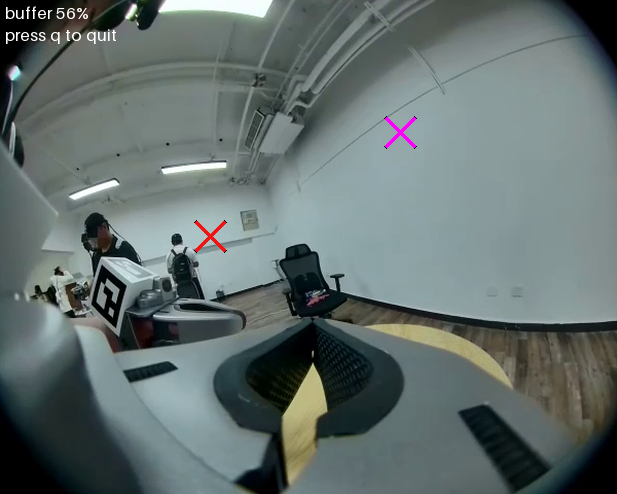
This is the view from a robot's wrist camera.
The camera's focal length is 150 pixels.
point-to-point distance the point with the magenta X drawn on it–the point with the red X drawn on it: 4.38 meters
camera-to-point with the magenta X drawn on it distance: 1.17 meters
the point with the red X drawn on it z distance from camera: 3.70 meters
